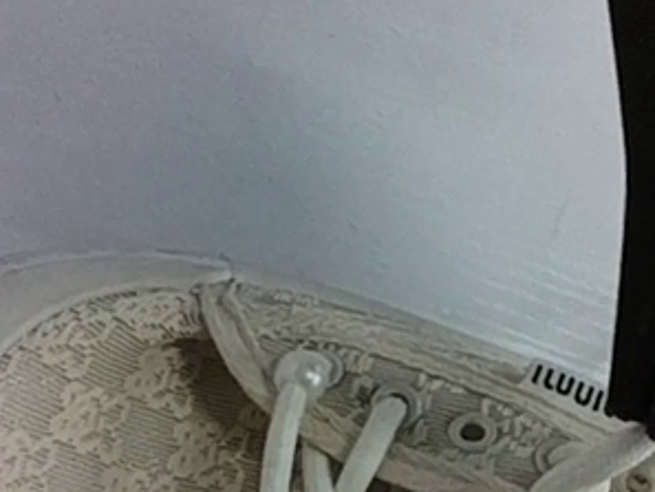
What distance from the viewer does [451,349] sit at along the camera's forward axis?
0.486ft

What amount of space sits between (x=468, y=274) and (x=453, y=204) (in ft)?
0.075

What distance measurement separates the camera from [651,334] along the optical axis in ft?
0.284

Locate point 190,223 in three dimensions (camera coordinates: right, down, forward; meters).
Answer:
(-0.037, -0.006, 0.201)

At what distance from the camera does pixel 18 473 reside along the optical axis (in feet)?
0.395

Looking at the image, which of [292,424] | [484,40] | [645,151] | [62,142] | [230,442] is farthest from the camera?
[484,40]

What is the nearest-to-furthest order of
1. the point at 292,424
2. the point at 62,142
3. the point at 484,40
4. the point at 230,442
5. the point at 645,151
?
the point at 645,151 < the point at 292,424 < the point at 230,442 < the point at 62,142 < the point at 484,40

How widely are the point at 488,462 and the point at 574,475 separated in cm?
2.0

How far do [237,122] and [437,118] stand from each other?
0.063 metres

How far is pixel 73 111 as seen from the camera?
0.687 feet

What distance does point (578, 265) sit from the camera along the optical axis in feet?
0.724

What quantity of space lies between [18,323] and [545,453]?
0.324 ft

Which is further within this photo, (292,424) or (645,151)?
(292,424)

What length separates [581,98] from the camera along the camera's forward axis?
0.830 ft

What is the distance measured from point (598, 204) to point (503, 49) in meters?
0.065

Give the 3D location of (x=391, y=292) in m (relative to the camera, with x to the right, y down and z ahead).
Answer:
(0.017, 0.013, 0.204)

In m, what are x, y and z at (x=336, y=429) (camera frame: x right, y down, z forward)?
(0.001, 0.032, 0.130)

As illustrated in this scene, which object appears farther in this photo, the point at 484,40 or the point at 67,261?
the point at 484,40

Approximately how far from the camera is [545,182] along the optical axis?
0.233m

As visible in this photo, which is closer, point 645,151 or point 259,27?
point 645,151

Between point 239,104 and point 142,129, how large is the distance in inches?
1.17

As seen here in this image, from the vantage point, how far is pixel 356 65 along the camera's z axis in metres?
0.237

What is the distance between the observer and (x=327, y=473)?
0.415ft
